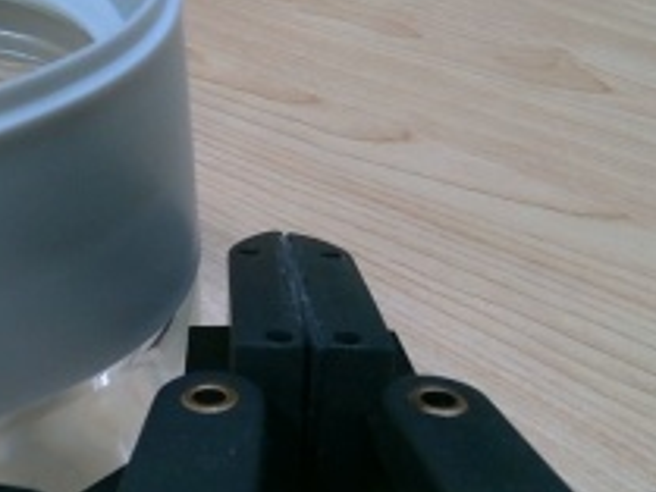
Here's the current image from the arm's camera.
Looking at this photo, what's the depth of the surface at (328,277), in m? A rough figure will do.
It's about 0.10 metres away.
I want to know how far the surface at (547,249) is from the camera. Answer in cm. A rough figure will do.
Roughly 20 centimetres from the viewpoint.
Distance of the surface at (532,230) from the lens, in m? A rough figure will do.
0.21 metres.
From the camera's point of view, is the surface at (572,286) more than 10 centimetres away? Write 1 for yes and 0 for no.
1
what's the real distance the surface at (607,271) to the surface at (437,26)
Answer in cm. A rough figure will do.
I'd say 12 centimetres.
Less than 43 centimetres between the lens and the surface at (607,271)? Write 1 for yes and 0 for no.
1
